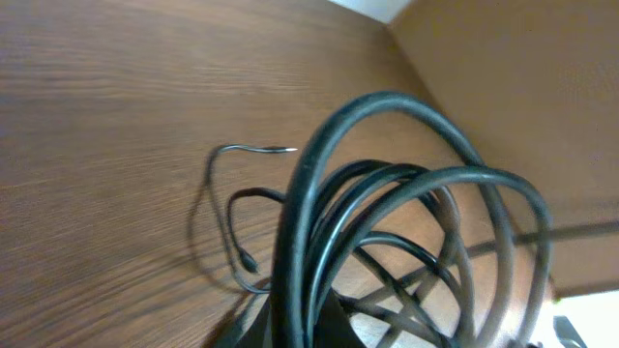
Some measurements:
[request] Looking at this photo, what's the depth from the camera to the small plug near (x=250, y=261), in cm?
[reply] 24.9
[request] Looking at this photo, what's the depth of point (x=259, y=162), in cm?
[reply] 30.8
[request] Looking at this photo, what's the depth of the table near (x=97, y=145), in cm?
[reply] 21.6
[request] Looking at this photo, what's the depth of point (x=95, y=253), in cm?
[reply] 18.5
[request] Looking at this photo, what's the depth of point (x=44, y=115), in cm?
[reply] 20.3
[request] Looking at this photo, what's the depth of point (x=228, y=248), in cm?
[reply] 24.3
